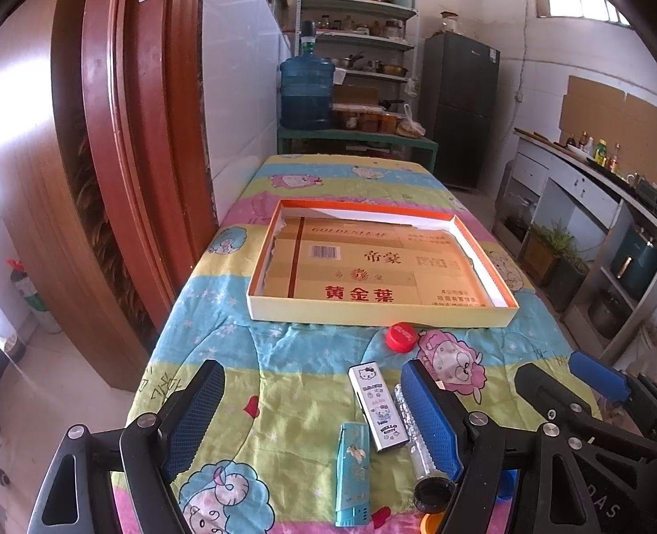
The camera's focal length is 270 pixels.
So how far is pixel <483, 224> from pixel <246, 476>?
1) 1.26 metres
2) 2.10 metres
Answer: 2
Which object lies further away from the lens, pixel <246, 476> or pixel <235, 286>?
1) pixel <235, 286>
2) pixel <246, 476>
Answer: 1
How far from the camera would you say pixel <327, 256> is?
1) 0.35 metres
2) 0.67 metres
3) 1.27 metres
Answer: 1
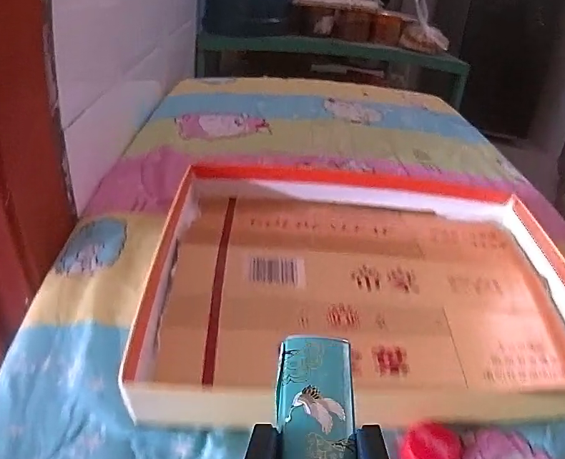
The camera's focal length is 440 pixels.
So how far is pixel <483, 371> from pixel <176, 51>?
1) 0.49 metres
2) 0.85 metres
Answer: 2
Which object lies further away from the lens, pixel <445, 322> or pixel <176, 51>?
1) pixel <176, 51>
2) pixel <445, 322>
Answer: 1
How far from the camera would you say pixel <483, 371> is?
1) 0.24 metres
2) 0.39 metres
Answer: 1
